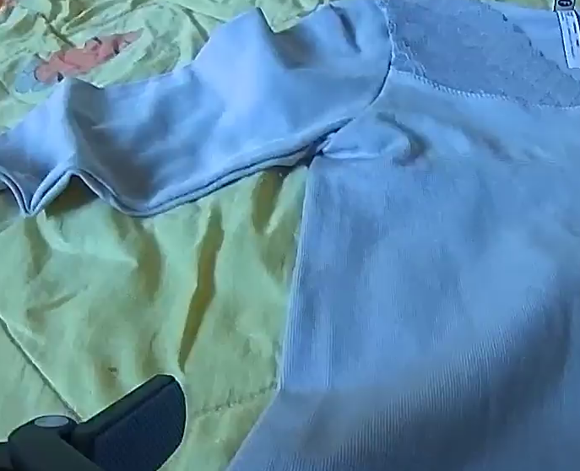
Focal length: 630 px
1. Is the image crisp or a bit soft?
The image is a bit soft, without much fine detail.
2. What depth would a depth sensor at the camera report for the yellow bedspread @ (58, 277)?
26.3 cm
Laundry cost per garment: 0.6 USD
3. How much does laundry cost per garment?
Laundry costs 0.6 USD per garment.
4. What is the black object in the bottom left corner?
A gripper finger
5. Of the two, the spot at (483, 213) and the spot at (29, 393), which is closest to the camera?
the spot at (29, 393)
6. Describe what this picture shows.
A light blue long-sleeved top with a lace neckline lies spread out on a wrinkled yellow cloth, with part of a black gripper at the lower left.
